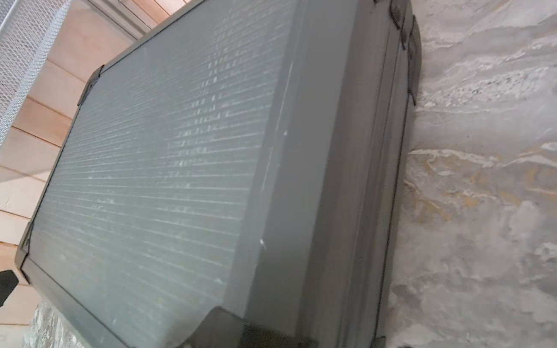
**Question:** Let me know the depth of the surface at column 91, row 127.
**Answer:** Maybe 26 centimeters.

**Question:** Which has the larger depth value, the surface at column 113, row 88 or the surface at column 241, row 312?
**Answer:** The farther one is the surface at column 113, row 88.

**Question:** Estimate depth: the surface at column 420, row 314.
**Answer:** That's 14 centimeters.

**Question:** Say how far the surface at column 91, row 127 is from the surface at column 241, row 312.
**Answer:** Straight line: 25 centimeters.

**Question:** distance camera the surface at column 307, row 171
**Answer:** Roughly 9 centimeters from the viewpoint.

